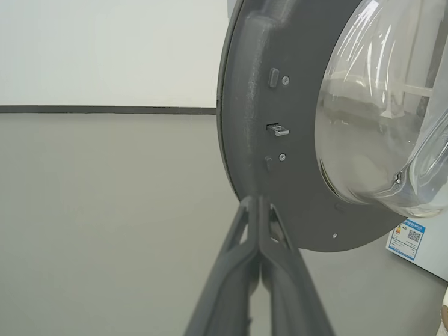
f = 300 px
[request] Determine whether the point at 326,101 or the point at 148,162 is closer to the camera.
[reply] point at 326,101
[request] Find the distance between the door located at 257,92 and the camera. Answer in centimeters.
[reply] 23.8
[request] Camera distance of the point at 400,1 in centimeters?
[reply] 22.7
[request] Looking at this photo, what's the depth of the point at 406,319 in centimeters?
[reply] 56.3
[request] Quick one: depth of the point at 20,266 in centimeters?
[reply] 76.8
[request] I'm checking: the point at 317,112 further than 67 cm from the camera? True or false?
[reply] False.
